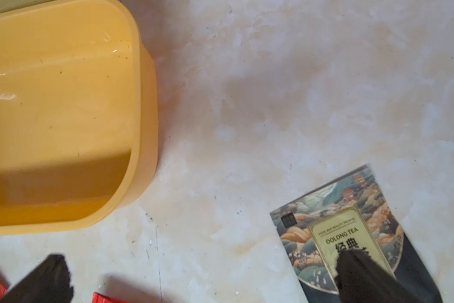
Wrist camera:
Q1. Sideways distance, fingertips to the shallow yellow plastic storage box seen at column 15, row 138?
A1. Left by 19.0cm

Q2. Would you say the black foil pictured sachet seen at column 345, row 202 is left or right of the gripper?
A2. Right

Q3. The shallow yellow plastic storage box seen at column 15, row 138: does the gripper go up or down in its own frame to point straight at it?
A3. Down

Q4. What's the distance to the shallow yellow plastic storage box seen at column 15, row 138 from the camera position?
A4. Roughly 29.1cm

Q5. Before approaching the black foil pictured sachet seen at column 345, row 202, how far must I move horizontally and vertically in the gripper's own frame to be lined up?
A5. Right by 10.6cm, then down by 6.2cm

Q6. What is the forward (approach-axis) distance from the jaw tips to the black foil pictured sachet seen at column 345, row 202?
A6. Roughly 10.1cm

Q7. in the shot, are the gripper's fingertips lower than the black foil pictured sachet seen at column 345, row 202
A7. Yes

